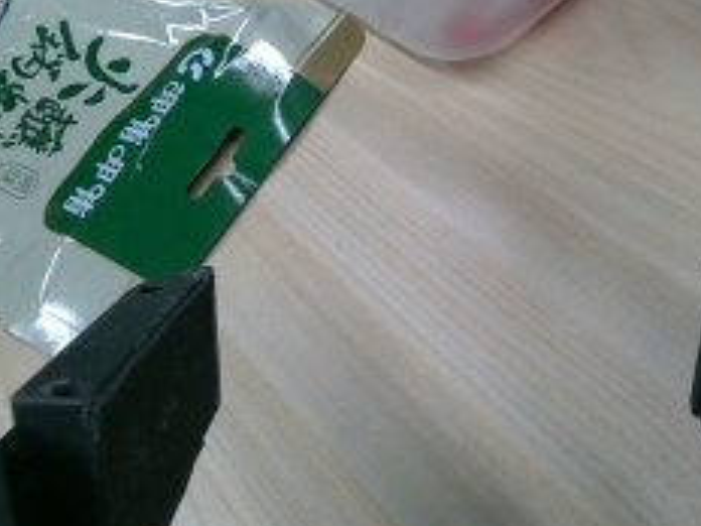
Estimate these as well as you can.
Operator: Locate the bare tabletop with one point.
Robot: (596, 167)
Operator: How much distance separates the camera from the spot at pixel (436, 252)? Answer in m. No need to be exact.
Robot: 0.16 metres
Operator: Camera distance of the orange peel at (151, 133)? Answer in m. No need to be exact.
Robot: I don't see any orange peel in this image.
